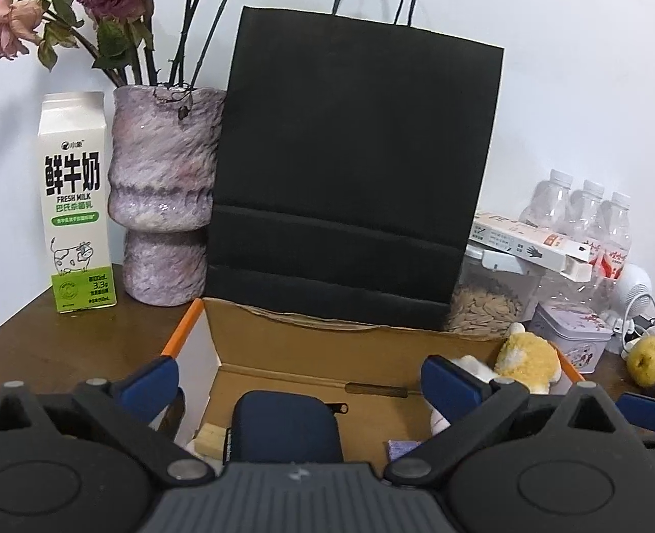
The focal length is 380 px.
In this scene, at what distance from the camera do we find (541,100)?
1.334 feet

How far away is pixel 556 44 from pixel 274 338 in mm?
502

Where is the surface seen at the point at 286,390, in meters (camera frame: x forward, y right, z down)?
(0.313, -0.034, 0.106)

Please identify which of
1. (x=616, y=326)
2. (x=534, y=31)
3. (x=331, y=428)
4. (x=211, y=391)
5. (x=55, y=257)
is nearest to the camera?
(x=331, y=428)

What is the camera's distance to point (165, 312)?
392mm

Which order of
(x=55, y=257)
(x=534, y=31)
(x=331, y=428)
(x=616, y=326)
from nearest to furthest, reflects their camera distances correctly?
(x=331, y=428) → (x=55, y=257) → (x=534, y=31) → (x=616, y=326)

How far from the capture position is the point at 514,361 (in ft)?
0.903

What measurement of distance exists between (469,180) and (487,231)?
72 mm

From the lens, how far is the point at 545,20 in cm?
36.3

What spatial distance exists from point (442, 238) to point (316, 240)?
0.123 metres

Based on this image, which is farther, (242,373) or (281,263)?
(281,263)

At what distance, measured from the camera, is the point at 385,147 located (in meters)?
0.335

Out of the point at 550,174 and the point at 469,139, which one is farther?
the point at 550,174

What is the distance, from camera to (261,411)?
230mm

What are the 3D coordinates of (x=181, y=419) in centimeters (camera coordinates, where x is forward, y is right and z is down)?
(22.7, -9.6, 10.3)

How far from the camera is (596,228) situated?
0.443 m

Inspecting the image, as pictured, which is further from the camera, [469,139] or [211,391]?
[469,139]

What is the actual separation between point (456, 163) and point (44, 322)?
1.477 ft

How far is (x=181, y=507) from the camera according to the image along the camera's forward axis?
47 mm

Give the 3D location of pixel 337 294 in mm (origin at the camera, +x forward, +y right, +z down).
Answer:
(388, 10, 28)

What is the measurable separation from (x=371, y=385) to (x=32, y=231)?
0.571 metres

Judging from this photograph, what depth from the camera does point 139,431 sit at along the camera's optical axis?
2.67 inches

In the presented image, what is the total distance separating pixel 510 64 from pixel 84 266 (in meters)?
0.554
